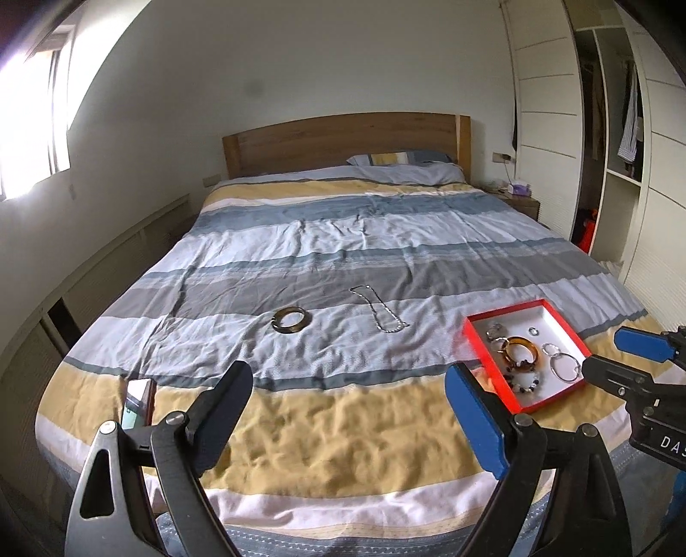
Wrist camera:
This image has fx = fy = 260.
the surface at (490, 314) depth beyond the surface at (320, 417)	10.5 centimeters
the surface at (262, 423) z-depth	32.8 centimeters
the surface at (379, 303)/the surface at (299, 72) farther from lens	The surface at (299, 72)
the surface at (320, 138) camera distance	164.2 centimeters
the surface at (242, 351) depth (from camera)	45.4 centimeters
